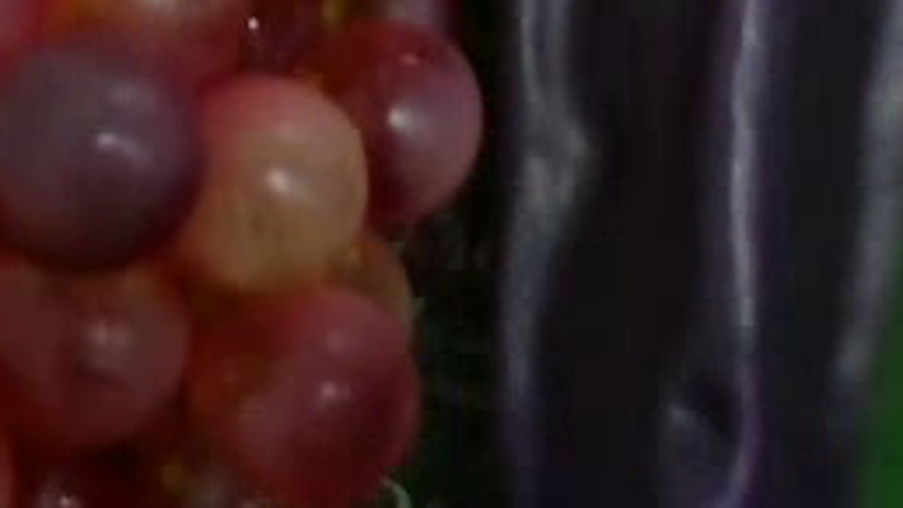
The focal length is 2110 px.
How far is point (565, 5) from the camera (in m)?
0.197
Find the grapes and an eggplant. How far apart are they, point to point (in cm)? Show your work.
Grapes: at (22, 155), depth ≈ 17.1 cm
Eggplant: at (740, 127), depth ≈ 18.9 cm
Difference in the image plane ≈ 6.1 cm
Depth difference = 18.9 − 17.1 = 1.8 cm
Distance = √(difference in the image plane² + depth difference²) = √(6.1² + 1.8²) = 6.4 cm
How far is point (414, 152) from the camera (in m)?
0.201
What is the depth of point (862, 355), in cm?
19.3
